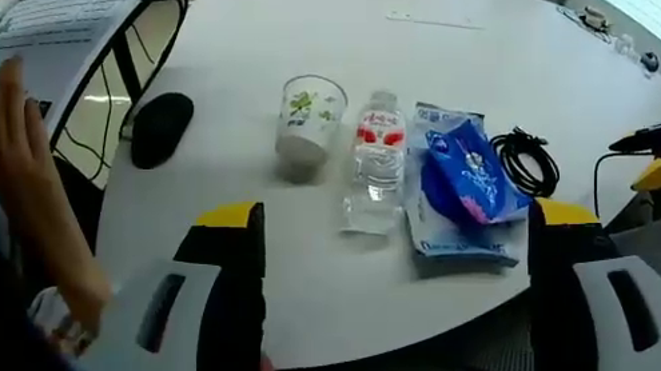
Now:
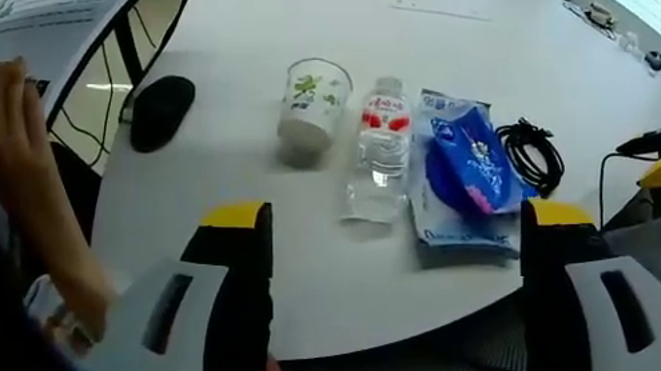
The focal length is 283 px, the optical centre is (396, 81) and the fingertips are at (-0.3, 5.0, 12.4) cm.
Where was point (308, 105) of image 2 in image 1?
[304, 122]
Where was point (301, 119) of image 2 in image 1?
[297, 135]
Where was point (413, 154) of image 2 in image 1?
[408, 167]
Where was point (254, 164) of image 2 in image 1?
[253, 180]
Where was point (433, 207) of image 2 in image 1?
[429, 218]
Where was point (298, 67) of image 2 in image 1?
[294, 84]
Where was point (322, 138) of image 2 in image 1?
[319, 153]
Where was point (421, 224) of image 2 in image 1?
[417, 235]
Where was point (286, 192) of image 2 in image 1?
[284, 206]
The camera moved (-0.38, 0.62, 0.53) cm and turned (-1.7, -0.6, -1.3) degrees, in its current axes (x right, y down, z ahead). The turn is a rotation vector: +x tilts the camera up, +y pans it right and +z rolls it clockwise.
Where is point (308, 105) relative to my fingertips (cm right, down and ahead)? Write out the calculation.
Match in image 1: (304, 122)
Lens distortion: small
With the camera's turn undone = (304, 122) rotated by (1.7, 0.6, 1.3) degrees = (307, 111)
Disparity in y = 111 - 105 = 6 px, too small to triangulate
Depth ≈ 24.2 cm
Right of the camera ≈ -7.9 cm
Down from the camera ≈ 2.1 cm
Offset = (right, down, depth) - fingertips = (-7.9, 2.1, 24.2) - (-0.3, 5.0, 12.4) = (-7.6, -2.9, 11.8) cm
Between the fingers? no
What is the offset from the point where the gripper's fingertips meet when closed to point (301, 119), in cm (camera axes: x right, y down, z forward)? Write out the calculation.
Match in image 1: (297, 135)
Lens distortion: small
With the camera's turn undone = (297, 135) rotated by (1.7, 0.6, 1.3) degrees = (300, 124)
Disparity in y = 124 - 119 = 5 px, too small to triangulate
Depth ≈ 23.3 cm
Right of the camera ≈ -8.3 cm
Down from the camera ≈ 3.3 cm
Offset = (right, down, depth) - fingertips = (-8.3, 3.3, 23.3) - (-0.3, 5.0, 12.4) = (-8.0, -1.7, 10.9) cm
Between the fingers? no
